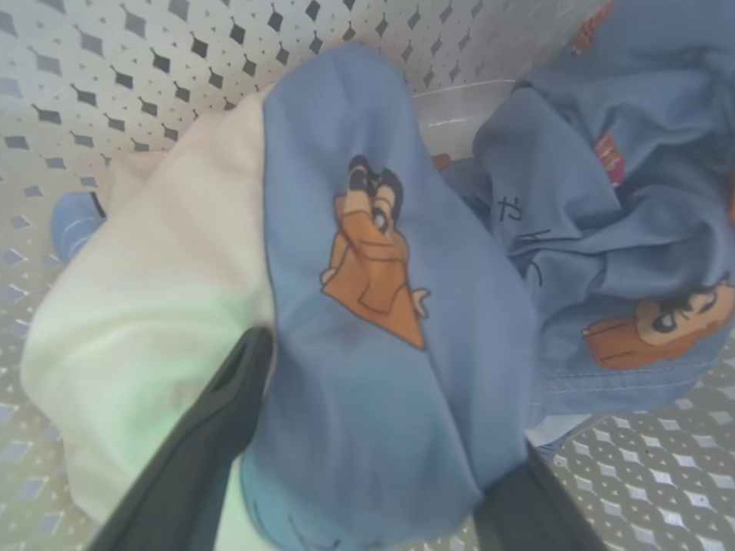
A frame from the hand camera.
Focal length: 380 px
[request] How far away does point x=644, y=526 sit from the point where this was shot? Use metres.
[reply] 0.143 metres
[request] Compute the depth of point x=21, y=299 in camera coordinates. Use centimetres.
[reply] 11.0 centimetres
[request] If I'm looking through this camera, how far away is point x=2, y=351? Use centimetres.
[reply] 10.6 centimetres
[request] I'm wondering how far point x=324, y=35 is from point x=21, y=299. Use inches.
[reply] 4.8 inches
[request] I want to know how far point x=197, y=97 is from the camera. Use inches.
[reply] 4.7 inches
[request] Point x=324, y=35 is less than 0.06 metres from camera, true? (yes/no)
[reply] no
